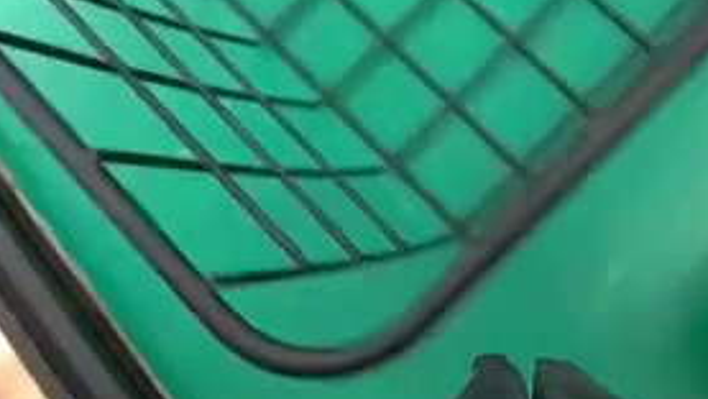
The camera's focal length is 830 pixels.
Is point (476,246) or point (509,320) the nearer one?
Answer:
point (476,246)
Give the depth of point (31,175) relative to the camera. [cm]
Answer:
27.9
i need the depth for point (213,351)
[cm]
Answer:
25.6
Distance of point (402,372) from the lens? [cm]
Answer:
24.1
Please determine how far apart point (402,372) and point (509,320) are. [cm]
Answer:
3.5
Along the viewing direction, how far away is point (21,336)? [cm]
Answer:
25.4
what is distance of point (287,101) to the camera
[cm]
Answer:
25.5
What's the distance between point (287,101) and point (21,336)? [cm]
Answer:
10.5
